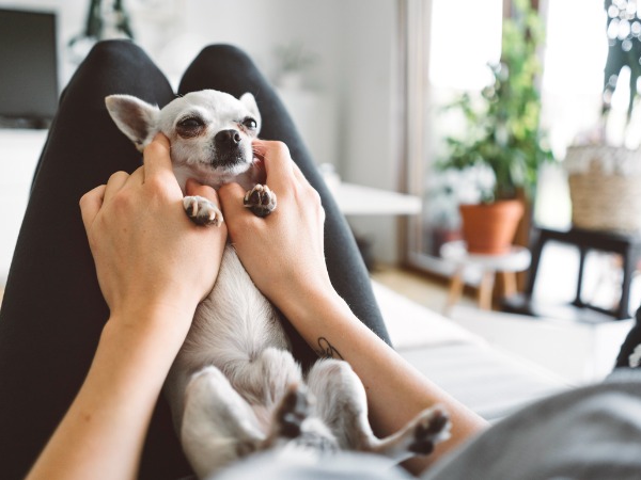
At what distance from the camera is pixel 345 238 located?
1024mm

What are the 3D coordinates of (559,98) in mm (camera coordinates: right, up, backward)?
(1304, 773, -3055)

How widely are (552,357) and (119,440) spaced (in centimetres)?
163

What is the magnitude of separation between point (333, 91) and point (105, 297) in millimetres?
4506

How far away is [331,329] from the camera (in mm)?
760

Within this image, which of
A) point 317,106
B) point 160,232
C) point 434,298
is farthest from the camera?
point 317,106

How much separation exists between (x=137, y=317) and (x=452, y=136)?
314 centimetres

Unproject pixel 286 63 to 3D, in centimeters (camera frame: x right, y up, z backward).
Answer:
(-29, 150, -475)

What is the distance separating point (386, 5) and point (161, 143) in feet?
12.3

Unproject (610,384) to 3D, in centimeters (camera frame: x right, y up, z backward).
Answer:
(19, -9, -36)

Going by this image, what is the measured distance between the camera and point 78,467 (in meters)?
0.52

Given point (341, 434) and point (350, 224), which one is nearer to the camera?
point (341, 434)

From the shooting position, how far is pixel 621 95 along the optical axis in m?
2.18

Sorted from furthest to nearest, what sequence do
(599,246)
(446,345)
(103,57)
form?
(599,246)
(446,345)
(103,57)

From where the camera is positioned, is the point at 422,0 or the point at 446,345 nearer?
the point at 446,345

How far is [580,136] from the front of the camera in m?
2.97

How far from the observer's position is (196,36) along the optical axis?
4.01 metres

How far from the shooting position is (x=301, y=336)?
84 cm

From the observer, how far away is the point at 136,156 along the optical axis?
1019 millimetres

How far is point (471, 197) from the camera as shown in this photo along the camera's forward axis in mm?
3727

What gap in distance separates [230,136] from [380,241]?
3.67 m

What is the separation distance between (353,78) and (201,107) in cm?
392

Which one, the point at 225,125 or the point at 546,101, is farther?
the point at 546,101
